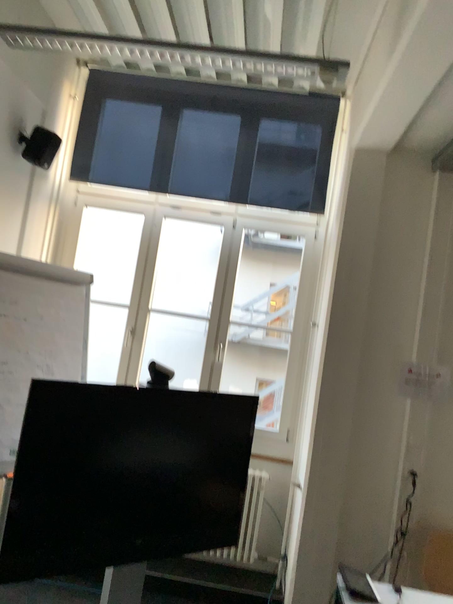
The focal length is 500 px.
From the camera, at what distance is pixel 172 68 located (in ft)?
8.01

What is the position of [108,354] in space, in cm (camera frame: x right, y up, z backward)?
(-86, -43, -369)

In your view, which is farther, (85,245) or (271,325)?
(85,245)

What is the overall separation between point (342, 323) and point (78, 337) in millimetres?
1593

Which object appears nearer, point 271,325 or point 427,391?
point 427,391

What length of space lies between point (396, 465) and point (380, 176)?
1785mm

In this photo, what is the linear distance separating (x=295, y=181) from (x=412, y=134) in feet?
2.97

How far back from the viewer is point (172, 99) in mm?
3869

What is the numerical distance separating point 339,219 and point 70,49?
186 centimetres

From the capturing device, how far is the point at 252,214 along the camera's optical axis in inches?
144

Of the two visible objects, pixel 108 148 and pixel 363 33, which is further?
pixel 108 148

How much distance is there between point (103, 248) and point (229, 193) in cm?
151

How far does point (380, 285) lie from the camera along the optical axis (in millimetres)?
3158

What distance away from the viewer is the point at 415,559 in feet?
9.55

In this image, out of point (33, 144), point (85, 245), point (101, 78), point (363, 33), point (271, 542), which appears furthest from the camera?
point (85, 245)

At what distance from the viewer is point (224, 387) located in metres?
3.71

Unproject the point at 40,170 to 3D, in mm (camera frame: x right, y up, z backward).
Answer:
(-1221, 827, -3303)

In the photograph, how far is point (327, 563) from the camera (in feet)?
9.89

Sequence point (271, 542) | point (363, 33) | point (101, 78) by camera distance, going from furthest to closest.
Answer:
point (101, 78) > point (271, 542) > point (363, 33)

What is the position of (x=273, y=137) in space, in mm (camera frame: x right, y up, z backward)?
(360, 1188, -3760)

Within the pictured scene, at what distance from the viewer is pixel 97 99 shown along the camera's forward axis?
396 centimetres

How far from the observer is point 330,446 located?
3059 millimetres

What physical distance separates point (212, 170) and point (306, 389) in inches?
66.9
